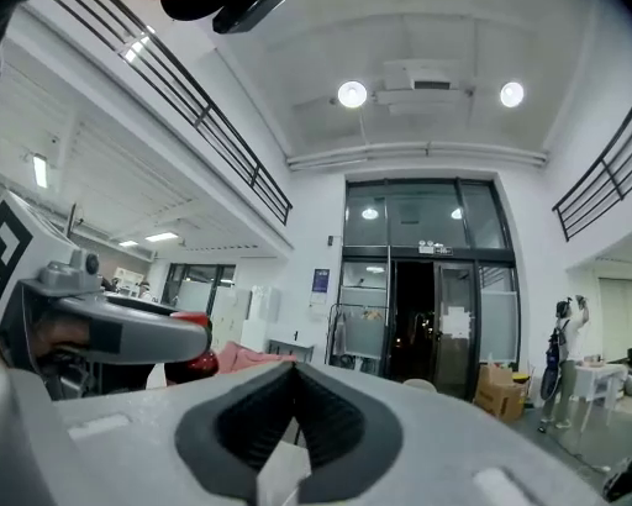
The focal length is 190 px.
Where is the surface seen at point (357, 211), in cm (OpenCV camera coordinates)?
(98.1, -97.9, 440.6)

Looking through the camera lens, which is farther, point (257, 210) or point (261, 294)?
point (261, 294)

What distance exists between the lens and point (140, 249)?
5105 mm

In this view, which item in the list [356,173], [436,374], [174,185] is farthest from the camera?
[356,173]

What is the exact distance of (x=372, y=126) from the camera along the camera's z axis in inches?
171.59

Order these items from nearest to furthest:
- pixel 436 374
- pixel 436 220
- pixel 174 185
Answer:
pixel 174 185 → pixel 436 374 → pixel 436 220

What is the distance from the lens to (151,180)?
83.76 inches

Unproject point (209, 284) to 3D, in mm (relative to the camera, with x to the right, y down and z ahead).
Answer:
(-3120, 897, 4872)

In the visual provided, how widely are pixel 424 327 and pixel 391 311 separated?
683mm

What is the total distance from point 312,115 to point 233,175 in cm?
339.6

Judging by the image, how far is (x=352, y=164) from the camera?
4560 millimetres

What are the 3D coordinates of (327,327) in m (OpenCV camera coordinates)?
(0.239, 1.385, 3.324)

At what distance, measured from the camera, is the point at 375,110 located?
3920 mm

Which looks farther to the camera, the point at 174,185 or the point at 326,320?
the point at 326,320

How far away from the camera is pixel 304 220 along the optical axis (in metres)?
4.347

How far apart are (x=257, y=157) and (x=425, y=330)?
4.420 m

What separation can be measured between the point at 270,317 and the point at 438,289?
3.312 metres

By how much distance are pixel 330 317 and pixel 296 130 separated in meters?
4.860

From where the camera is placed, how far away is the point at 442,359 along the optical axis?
281.6 cm

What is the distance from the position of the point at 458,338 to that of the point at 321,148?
553.7cm

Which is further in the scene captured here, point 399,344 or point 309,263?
point 309,263

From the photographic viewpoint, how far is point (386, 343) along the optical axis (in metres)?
3.169

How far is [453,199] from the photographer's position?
3.902 metres
